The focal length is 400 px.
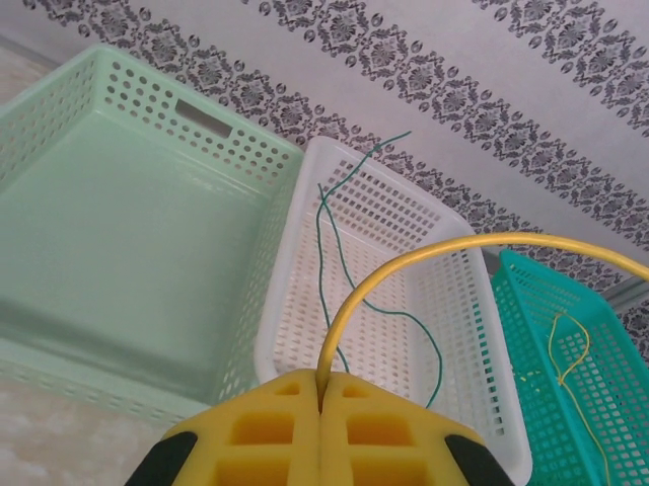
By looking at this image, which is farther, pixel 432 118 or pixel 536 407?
pixel 432 118

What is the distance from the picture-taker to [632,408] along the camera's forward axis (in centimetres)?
55.9

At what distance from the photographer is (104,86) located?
442 millimetres

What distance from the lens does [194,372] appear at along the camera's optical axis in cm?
34.3

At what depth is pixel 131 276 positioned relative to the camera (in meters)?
0.365

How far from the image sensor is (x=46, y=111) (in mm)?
361

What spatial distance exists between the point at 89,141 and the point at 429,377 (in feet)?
1.512

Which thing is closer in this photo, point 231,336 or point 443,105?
point 231,336

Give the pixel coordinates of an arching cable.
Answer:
(401, 260)

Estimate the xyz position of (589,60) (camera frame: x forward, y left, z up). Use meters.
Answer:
(0.492, -0.340, 0.233)

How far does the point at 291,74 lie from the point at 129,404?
418mm

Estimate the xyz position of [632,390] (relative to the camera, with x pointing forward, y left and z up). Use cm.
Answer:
(56.8, -45.3, -20.8)

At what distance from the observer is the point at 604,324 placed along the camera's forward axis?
632 millimetres

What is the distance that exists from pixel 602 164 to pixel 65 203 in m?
0.715

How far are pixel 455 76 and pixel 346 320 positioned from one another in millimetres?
512

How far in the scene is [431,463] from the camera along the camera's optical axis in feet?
0.188

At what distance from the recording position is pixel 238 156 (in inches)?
19.34

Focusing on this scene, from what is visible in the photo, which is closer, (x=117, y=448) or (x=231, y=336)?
(x=117, y=448)
